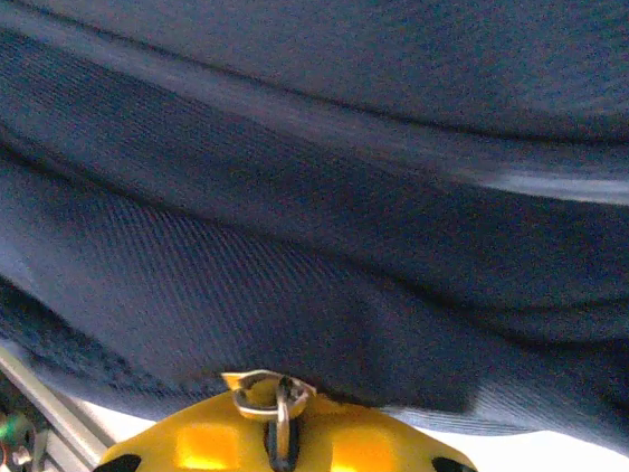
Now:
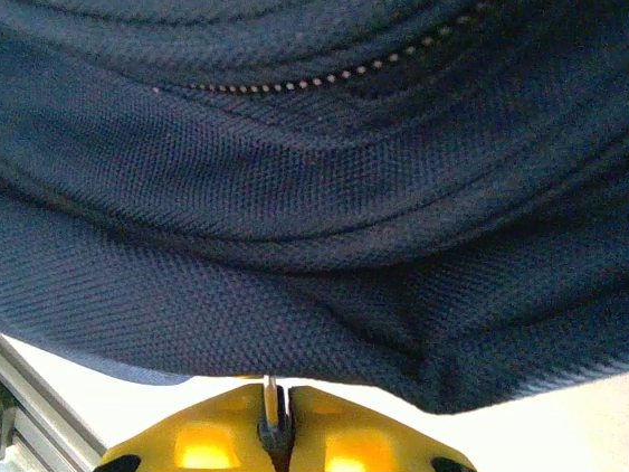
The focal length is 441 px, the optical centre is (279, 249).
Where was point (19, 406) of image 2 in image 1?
[51, 428]
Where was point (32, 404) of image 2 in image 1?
[66, 426]
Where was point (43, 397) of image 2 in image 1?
[80, 421]
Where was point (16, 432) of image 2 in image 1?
[48, 457]
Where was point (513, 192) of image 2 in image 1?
out of view
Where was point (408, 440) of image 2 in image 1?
on the gripper
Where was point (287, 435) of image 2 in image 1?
on the gripper
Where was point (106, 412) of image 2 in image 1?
hidden
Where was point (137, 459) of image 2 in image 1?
on the gripper
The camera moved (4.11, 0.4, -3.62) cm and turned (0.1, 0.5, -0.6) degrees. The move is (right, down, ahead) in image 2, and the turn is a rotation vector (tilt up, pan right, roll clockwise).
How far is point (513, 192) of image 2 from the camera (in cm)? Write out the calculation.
Match in image 1: out of view, so can't triangulate
Depth ≈ 7.5 cm
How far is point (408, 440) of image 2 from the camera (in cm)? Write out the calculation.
Match in image 1: it moves with the camera, so can't triangulate
Depth ≈ 6.8 cm
